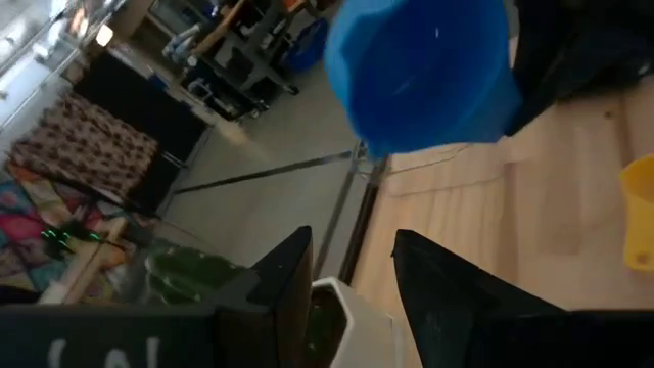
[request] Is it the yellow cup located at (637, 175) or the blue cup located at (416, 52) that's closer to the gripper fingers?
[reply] The blue cup.
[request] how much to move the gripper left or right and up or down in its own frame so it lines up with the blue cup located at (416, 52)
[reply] 33 mm to the right, 63 mm up.
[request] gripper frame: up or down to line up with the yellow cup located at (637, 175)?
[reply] Down.
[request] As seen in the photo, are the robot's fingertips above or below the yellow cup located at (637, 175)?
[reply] Below.
